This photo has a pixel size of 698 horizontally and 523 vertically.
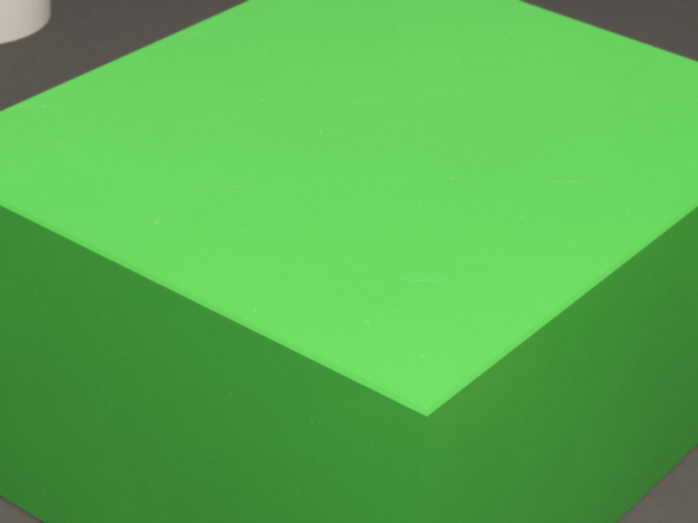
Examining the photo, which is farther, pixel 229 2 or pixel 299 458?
pixel 229 2

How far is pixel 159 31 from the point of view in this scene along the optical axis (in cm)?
69.1

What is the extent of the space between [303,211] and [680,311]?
9.9 centimetres

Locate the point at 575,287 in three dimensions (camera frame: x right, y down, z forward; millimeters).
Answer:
(49, 6, 385)

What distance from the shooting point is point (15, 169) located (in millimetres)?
414

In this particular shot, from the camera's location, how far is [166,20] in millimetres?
700

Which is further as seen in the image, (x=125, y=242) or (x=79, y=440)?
(x=79, y=440)

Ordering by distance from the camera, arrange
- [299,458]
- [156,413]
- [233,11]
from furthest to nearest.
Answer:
[233,11]
[156,413]
[299,458]

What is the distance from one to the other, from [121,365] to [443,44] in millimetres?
142

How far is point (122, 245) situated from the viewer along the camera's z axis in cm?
38.9

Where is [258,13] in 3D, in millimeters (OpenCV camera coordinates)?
(-25, -69, 496)

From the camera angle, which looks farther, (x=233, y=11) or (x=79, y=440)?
(x=233, y=11)

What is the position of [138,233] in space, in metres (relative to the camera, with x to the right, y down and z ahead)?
(-0.046, -0.006, 0.393)

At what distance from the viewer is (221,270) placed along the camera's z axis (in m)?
0.382

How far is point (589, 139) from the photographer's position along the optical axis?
44.3cm

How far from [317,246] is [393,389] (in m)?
0.054

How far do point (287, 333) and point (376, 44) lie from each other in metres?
0.141

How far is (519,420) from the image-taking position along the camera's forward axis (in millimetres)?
381

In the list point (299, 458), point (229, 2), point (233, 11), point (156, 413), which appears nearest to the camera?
point (299, 458)

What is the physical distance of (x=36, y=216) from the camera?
15.63 inches

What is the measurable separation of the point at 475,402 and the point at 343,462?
0.098 feet

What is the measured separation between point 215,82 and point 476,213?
0.088m

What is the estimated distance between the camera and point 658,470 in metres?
0.467
